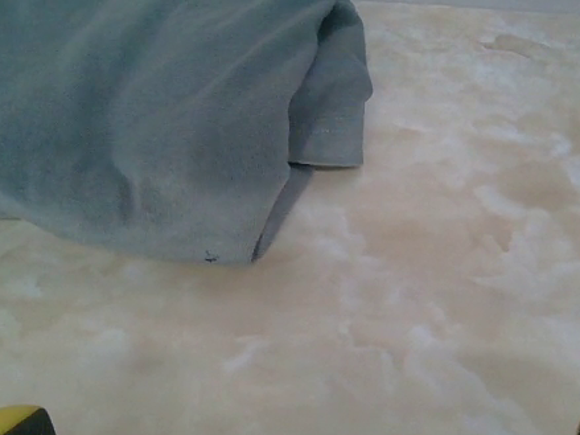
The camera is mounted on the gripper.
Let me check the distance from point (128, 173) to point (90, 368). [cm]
roughly 7.0cm
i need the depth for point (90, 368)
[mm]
roughly 177mm
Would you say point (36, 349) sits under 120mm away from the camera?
nope
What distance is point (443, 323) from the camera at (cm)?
roughly 18.8cm
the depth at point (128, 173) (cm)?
roughly 19.5cm
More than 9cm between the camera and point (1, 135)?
yep
